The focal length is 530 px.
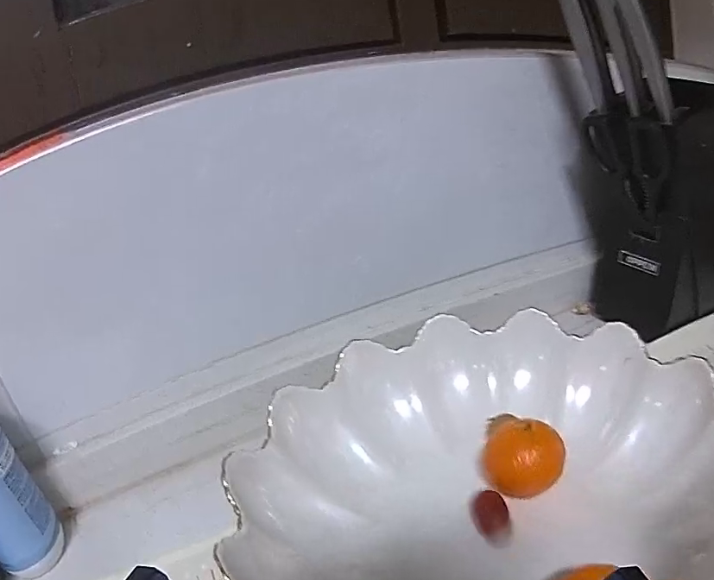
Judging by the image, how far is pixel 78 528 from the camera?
32.3 centimetres

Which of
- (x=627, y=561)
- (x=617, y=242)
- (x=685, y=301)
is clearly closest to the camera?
(x=627, y=561)

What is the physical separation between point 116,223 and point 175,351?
0.335 feet

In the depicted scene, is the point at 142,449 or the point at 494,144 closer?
the point at 142,449

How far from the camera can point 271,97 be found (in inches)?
13.42

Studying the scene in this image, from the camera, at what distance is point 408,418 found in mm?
331

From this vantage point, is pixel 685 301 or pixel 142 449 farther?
pixel 685 301

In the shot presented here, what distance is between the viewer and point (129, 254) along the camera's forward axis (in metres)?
0.331

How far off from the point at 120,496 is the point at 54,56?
1.102ft

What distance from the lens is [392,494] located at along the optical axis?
11.76 inches

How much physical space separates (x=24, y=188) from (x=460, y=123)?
0.315m

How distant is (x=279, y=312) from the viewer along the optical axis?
392 millimetres

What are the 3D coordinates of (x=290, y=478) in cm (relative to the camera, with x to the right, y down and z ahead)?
(-3.8, 10.4, 28.2)

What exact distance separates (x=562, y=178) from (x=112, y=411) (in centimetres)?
42.6

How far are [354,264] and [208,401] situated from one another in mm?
149

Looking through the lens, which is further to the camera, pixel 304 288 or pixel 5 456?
pixel 304 288

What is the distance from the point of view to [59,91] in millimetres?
332

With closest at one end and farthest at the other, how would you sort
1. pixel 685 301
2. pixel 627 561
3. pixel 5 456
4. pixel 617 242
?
pixel 627 561 < pixel 5 456 < pixel 685 301 < pixel 617 242

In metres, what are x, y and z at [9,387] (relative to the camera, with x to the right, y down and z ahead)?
(-0.246, 0.053, 0.314)

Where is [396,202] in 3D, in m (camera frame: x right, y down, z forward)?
(0.029, -0.068, 0.404)

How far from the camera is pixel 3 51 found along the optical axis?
303mm

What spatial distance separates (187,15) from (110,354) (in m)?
0.259

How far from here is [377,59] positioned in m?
0.382
